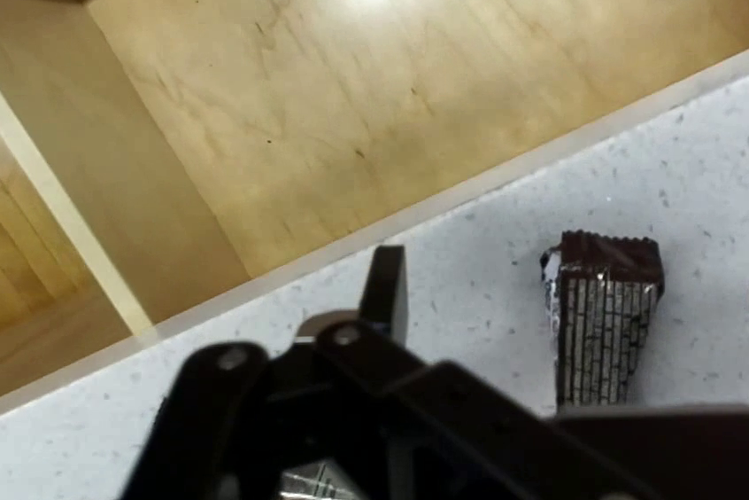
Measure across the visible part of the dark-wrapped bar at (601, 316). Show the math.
Real size ~ 2.9 cm
Endpoints: (550, 322), (653, 311)
Size in the image = sqrt((653 - 550)**2 + (322 - 311)**2) = 104 px
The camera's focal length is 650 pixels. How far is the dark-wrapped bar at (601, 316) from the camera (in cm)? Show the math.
Depth = focal length * real size / size in the image = 650 * 2.9 / 104 = 18.1 cm
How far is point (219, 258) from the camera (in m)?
0.383
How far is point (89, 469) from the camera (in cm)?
26.1
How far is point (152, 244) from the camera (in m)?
0.337
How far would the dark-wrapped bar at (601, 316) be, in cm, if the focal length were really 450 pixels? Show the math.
Depth = focal length * real size / size in the image = 450 * 2.9 / 104 = 12.5 cm
